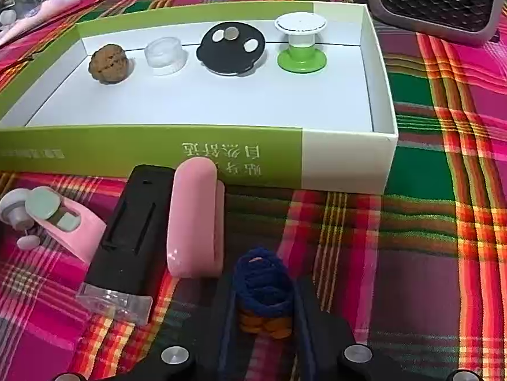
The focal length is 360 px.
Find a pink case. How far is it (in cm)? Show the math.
Position in the image: (197, 202)
Endpoints: (169, 217), (223, 218)
Apparent span = sqrt((223 - 169)^2 + (218 - 217)^2) = 54 px
True span ≈ 2.0 cm
Depth = focal length * true span / apparent span = 360 * 2.0 / 54 = 13.3 cm
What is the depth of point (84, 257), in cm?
13.2
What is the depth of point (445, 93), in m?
0.201
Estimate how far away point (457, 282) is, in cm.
12.4
